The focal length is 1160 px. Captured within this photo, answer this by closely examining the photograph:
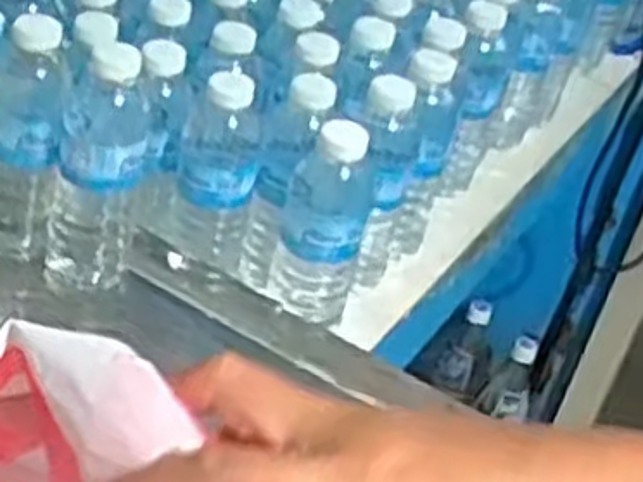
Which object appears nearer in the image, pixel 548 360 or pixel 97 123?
pixel 97 123

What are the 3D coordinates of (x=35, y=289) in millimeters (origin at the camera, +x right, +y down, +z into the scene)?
(-191, 33, 765)

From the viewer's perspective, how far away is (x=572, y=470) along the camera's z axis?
1.122ft

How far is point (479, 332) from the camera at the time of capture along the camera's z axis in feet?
5.731

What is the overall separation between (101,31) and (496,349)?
3.621 feet

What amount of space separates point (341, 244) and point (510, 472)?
43.1 centimetres

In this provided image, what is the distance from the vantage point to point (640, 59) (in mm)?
1334

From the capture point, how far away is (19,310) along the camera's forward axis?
0.767 m

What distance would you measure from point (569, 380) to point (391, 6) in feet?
3.028

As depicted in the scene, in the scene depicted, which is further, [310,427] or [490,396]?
[490,396]

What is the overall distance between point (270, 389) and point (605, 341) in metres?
1.447

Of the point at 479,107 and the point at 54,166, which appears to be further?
the point at 479,107

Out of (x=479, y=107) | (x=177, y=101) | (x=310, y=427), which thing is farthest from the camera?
(x=479, y=107)

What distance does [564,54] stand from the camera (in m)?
1.133

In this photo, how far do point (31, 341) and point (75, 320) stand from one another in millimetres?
419

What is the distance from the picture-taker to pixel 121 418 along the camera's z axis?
343 millimetres

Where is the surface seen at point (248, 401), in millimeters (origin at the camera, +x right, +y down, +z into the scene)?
(-23, 49, 356)

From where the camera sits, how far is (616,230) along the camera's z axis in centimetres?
161.5

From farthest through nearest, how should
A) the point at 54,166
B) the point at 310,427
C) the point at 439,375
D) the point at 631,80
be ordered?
the point at 439,375 → the point at 631,80 → the point at 54,166 → the point at 310,427

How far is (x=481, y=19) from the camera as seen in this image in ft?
3.082

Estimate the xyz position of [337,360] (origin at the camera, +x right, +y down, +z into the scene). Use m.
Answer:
(0.010, 0.078, 0.775)

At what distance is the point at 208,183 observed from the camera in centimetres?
78.9

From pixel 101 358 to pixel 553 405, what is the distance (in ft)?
4.808
